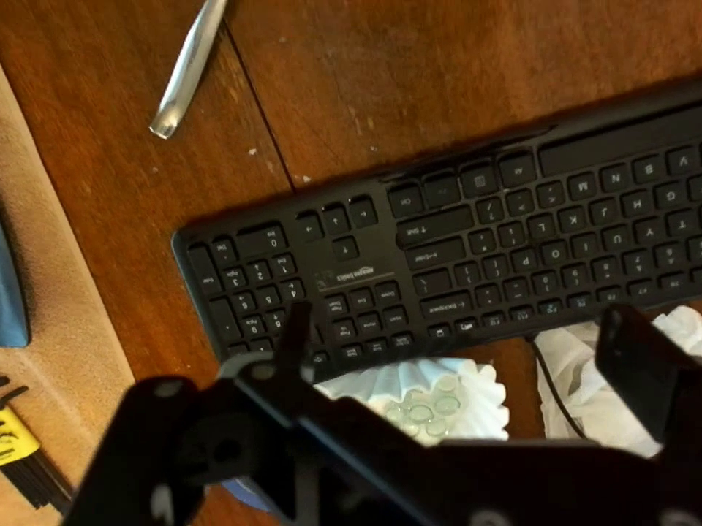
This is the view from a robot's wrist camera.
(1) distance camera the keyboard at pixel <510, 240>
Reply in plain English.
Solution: That's 34.7 cm.
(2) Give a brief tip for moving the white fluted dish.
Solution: Keep it level so nothing spills
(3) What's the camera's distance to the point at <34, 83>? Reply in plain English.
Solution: 36.0 cm from the camera.
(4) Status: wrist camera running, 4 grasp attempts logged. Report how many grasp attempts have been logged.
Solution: 4 grasp attempts
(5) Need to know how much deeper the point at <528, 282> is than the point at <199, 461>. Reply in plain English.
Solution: by 24.6 cm
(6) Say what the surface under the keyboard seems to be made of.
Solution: It seems to be made of reddish-brown wood.
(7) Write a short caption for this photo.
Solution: Cluttered desk seen past a gripper
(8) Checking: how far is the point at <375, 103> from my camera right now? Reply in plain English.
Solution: Roughly 34.1 cm from the viewpoint.
